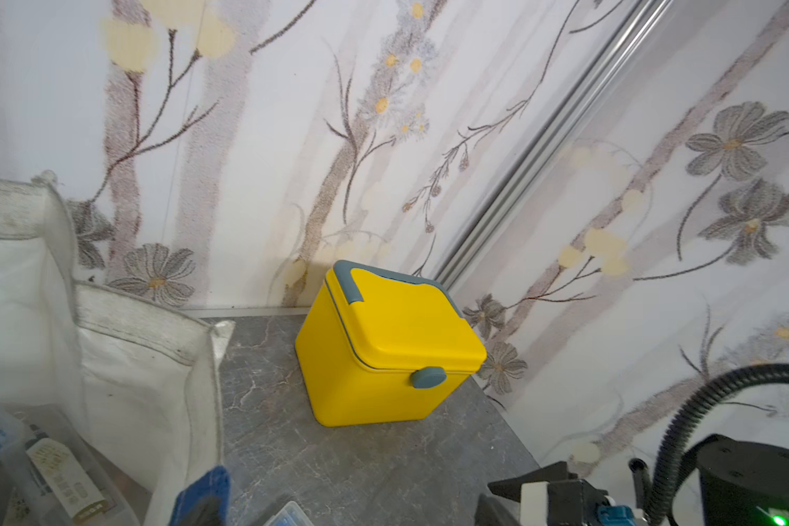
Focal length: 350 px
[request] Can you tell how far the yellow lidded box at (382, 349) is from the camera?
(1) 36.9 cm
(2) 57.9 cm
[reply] (1)
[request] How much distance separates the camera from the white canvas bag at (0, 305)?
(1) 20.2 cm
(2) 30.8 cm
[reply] (1)
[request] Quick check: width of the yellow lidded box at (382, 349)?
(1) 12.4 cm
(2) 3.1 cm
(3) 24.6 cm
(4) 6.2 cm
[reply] (3)
